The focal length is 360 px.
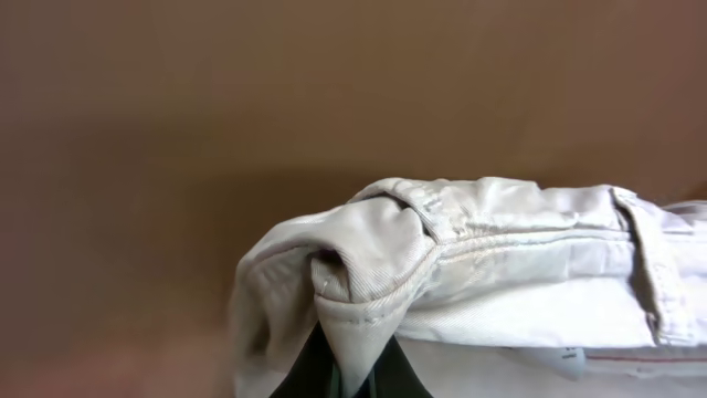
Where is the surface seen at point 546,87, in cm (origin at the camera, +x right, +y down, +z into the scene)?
(17.4, -10.3, 32.6)

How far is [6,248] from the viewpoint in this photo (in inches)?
10.22

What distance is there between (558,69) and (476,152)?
100 mm

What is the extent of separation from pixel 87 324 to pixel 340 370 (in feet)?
1.346

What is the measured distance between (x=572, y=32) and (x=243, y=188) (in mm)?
296

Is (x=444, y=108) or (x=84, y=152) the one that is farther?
(x=444, y=108)

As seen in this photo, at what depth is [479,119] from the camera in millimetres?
326

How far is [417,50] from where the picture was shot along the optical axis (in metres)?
0.248

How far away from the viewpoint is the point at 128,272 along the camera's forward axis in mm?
322

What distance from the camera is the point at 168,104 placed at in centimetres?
21.6

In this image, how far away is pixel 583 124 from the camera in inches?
15.41

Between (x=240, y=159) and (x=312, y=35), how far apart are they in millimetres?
105

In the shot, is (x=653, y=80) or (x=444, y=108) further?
(x=653, y=80)

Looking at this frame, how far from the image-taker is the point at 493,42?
0.267 m

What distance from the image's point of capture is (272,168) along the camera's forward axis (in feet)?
0.933

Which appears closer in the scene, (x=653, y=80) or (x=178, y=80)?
(x=178, y=80)

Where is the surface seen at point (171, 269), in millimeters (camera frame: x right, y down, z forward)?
(-174, 65, 338)
